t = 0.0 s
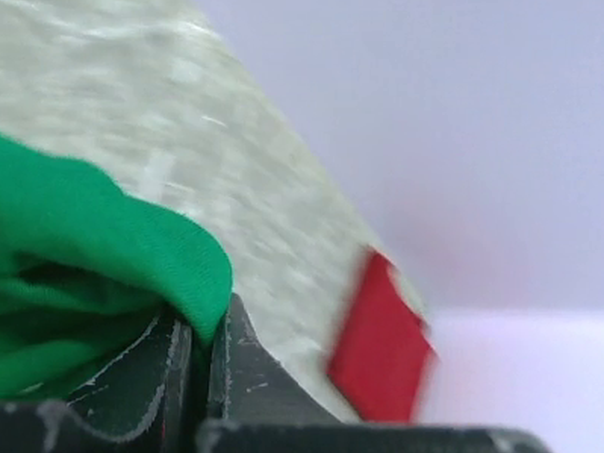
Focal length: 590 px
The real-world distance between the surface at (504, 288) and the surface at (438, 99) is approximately 42.0 cm.
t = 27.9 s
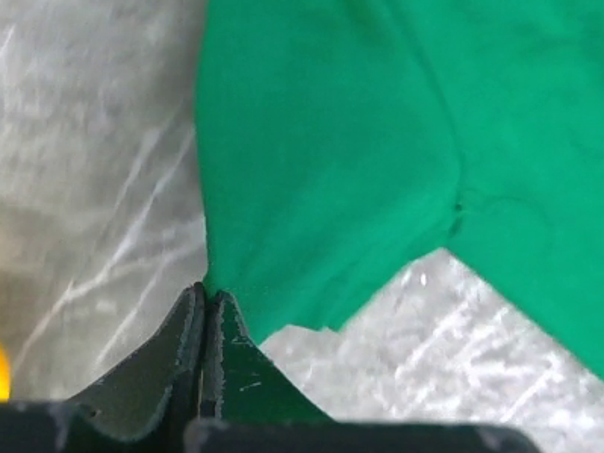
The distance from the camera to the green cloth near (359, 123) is 24.9 cm.
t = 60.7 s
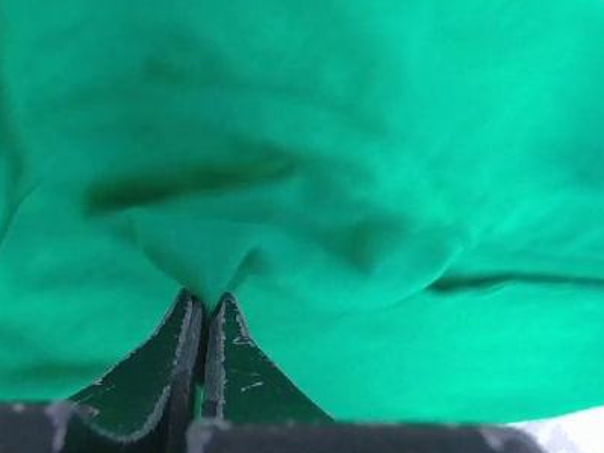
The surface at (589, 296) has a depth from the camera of 36.3 cm.
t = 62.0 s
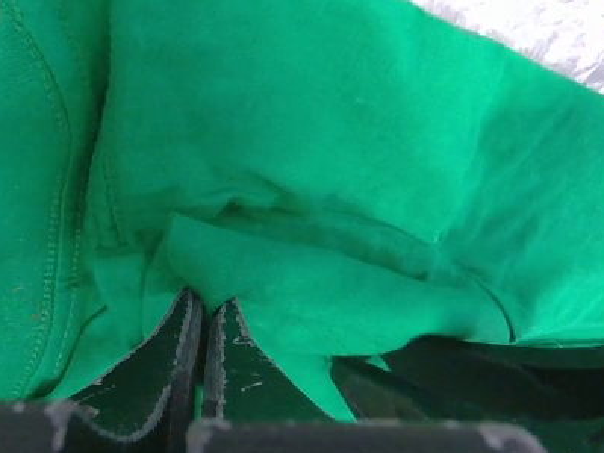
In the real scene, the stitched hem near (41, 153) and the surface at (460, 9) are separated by 13.7 cm, point to point.
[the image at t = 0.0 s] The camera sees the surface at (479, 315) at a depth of 108.3 cm.
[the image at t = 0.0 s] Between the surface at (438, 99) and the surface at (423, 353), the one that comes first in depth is the surface at (438, 99).
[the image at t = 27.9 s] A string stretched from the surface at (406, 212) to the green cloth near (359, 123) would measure 4.7 cm.
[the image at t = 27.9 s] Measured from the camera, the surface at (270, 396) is 8.2 cm away.
